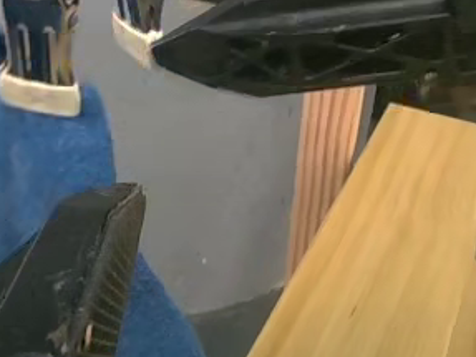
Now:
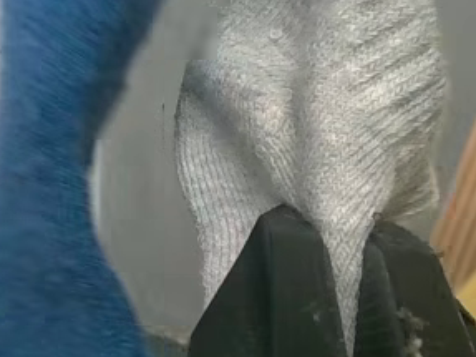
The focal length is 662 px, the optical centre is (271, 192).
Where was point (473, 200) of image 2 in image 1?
[317, 144]
